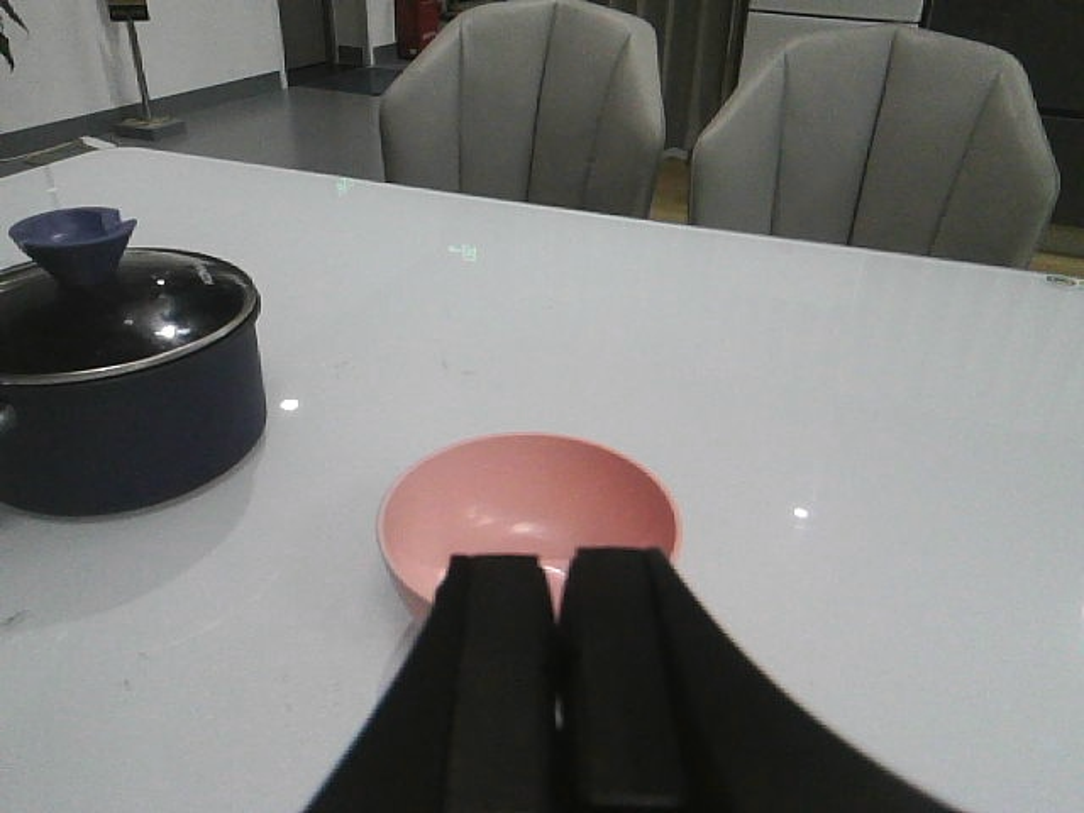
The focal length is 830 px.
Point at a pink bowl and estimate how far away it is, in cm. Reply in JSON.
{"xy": [539, 495], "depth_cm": 42.5}
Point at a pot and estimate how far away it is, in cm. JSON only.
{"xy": [132, 402], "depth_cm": 41.4}
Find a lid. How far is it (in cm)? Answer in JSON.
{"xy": [166, 304], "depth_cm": 46.6}
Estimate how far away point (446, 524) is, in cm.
41.0
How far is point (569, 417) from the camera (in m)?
0.549
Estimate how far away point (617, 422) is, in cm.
54.7
